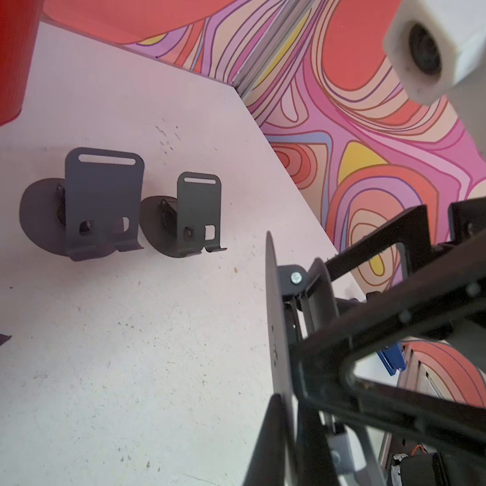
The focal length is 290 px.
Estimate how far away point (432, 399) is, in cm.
8.0
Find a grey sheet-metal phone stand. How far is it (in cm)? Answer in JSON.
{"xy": [180, 224], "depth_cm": 30.1}
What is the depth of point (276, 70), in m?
0.692
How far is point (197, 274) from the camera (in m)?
0.342
